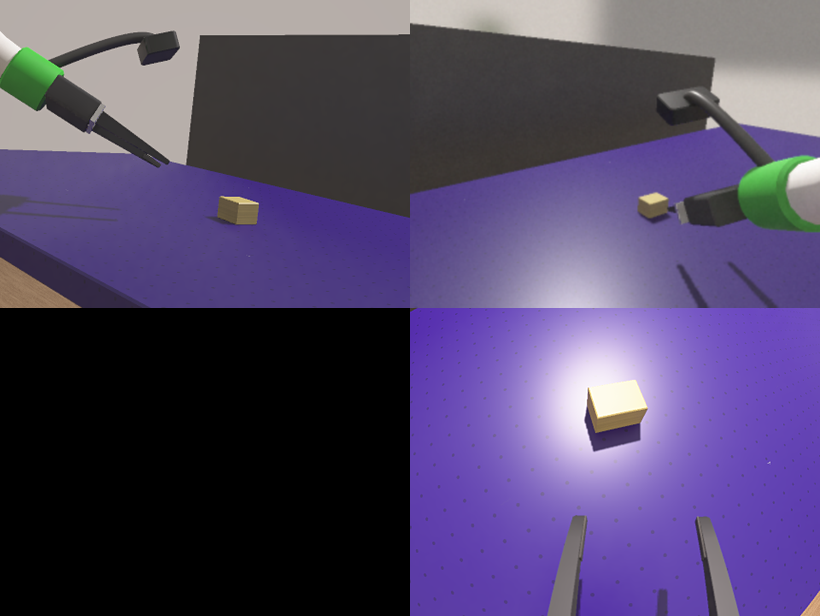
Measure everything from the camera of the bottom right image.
depth of the block at x=616, y=404
Options: 106 mm | 57 mm | 194 mm
=> 194 mm
what depth is pixel x=471, y=324 at
Options: 242 mm | 497 mm
=> 242 mm
So how far away from us is pixel x=608, y=450 in this picture?
Options: 28 mm | 211 mm | 55 mm | 108 mm
=> 211 mm
Determine whether pixel x=596, y=333 is positioned farther from the camera than pixel x=657, y=490.
Options: Yes | No
=> Yes
Tell me which of pixel x=688, y=409 and pixel x=483, y=457 sits nearer to the lens.
Options: pixel x=688, y=409 | pixel x=483, y=457
=> pixel x=483, y=457
In this picture, how far from the camera is pixel x=449, y=361?
Options: 220 mm | 640 mm | 375 mm
=> 220 mm
If you stretched a string from the block at x=616, y=404 straight to pixel x=596, y=333, how long would it be?
Options: 85 mm | 125 mm
=> 125 mm
